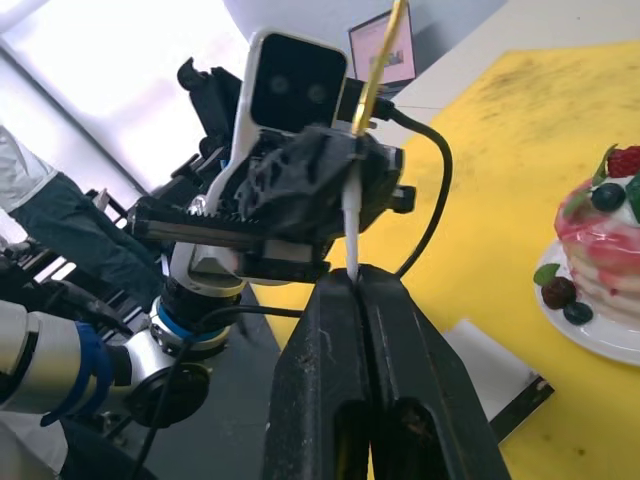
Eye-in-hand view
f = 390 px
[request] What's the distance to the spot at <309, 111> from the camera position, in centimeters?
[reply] I'd estimate 18.6 centimeters.
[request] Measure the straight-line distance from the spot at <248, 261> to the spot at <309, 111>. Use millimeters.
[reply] Best guess: 81 millimeters.
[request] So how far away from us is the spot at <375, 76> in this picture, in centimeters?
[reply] About 10.6 centimeters from the camera.
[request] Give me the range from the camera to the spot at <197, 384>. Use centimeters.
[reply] I'd say 32.0 centimeters.
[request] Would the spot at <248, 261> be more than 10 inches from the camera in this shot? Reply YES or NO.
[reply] NO
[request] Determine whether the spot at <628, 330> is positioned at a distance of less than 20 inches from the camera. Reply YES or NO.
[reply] YES
